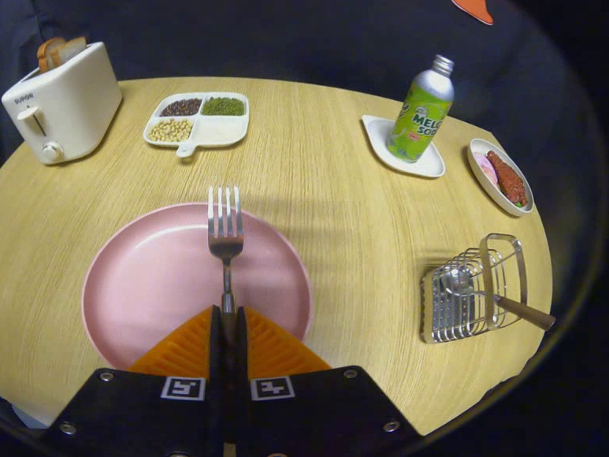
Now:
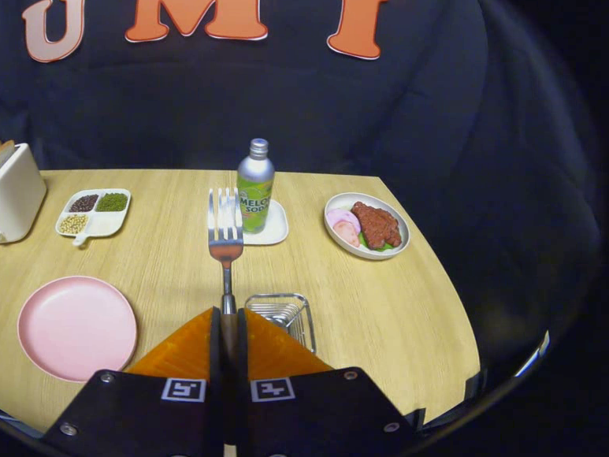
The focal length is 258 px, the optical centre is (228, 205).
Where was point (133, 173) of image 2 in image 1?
[240, 82]
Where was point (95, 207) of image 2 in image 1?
[201, 111]
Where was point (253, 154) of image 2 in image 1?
[438, 68]
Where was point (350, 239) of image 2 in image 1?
[493, 188]
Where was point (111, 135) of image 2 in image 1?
[206, 44]
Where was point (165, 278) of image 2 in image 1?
[323, 207]
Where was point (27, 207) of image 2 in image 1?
[99, 114]
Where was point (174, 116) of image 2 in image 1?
[291, 26]
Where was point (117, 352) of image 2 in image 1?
hidden
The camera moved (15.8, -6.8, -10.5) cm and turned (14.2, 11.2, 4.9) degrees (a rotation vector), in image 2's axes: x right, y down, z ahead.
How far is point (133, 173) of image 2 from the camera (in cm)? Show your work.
In image 1: (240, 82)
Lens distortion: too large to triangulate
Estimated depth ~ 67.0 cm
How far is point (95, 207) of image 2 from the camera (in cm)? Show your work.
In image 1: (201, 111)
Lens distortion: too large to triangulate
Estimated depth ~ 51.4 cm
